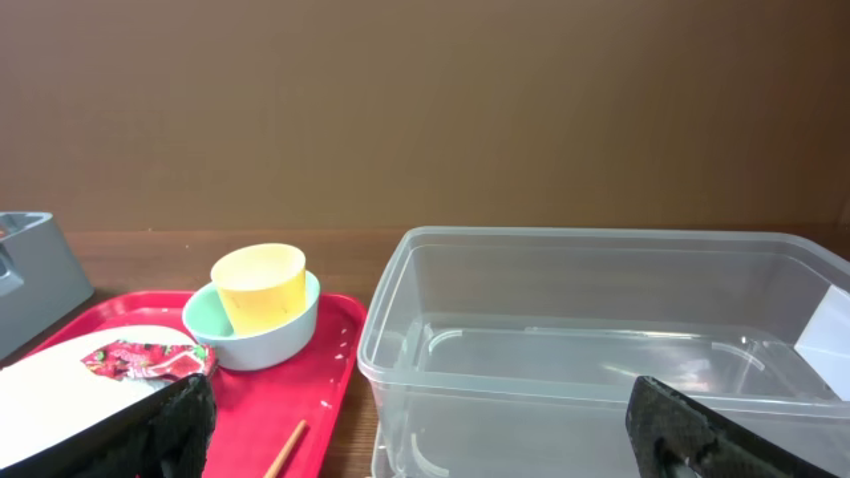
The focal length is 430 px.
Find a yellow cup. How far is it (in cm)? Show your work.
Pixel: (258, 274)
Opposite edges: (222, 303), (305, 267)
Size in the image = sqrt((305 - 222)^2 + (303 - 267)^2) = 90 px
Actual size: about 7.1 cm
Distance = focal length * actual size / size in the image = 430 * 7.1 / 90 = 33.9 cm
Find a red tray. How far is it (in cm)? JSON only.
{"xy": [290, 392], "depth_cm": 34.4}
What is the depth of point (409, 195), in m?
0.61
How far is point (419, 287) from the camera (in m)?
0.39
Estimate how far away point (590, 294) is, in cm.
37.4
